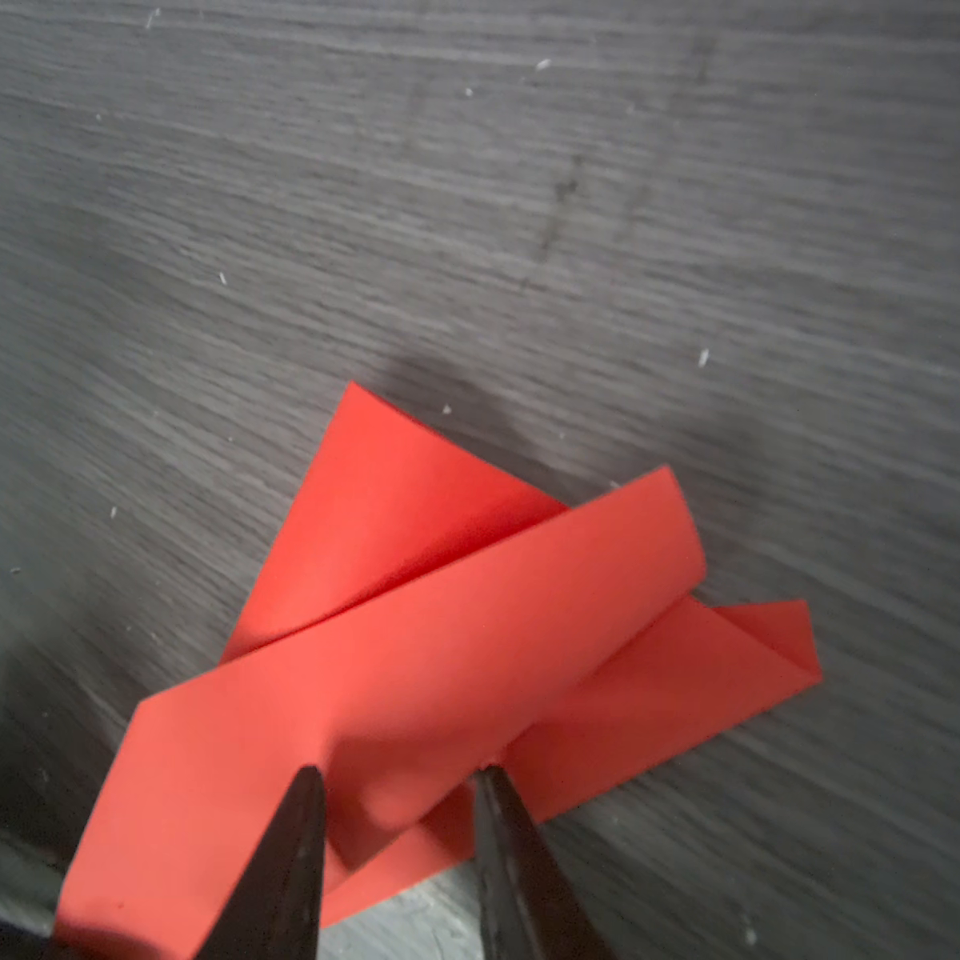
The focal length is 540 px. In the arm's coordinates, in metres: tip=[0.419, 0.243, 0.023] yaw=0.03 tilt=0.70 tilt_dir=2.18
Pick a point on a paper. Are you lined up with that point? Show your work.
Paper: at (425, 649)
Spot straight below the gripper: (407, 793)
Offset right in the picture ~ 0.007 m
Offset up in the picture ~ 0.025 m
Picture right, in the arm's axes = (cos(yaw), sin(yaw)) = (cos(0.03), sin(0.03)) = (1.000, 0.030)
Picture up, in the arm's axes = (-sin(yaw), cos(yaw)) = (-0.030, 1.000)
Move = offset right * picture right + offset up * picture up = 0.007 * (1.000, 0.030) + 0.025 * (-0.030, 1.000) = (0.006, 0.025) m
Goal = tip + move = (0.419, 0.243) + (0.006, 0.025) = (0.425, 0.268) m
Distance to move = sqrt(0.006**2 + 0.025**2) = 0.026 m
Lined up (within 0.02 m)? 0.026 >= 0.02, so no
